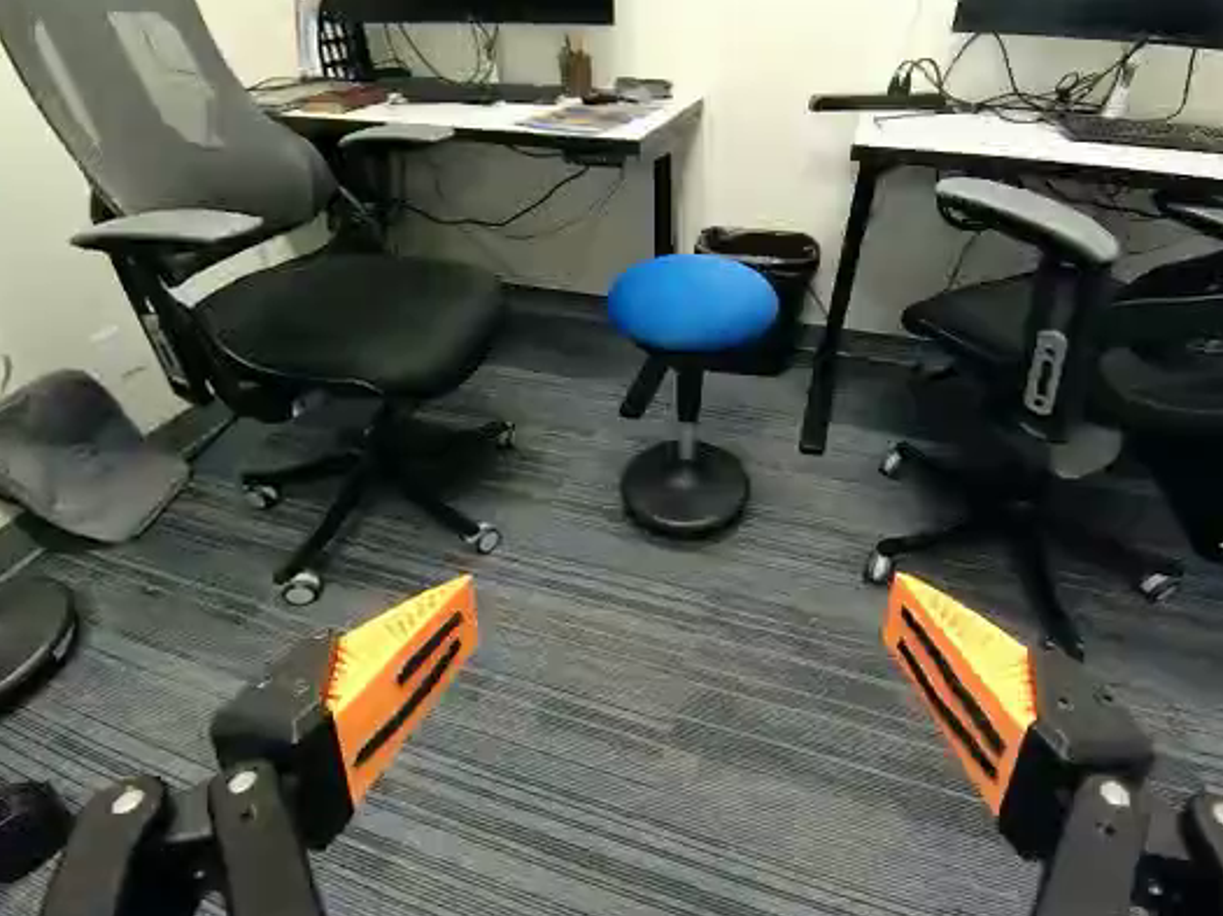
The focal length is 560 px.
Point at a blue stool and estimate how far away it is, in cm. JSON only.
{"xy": [688, 306], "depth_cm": 97.6}
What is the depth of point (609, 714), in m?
1.012
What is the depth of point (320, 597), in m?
1.200
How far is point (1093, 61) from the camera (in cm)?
128.3
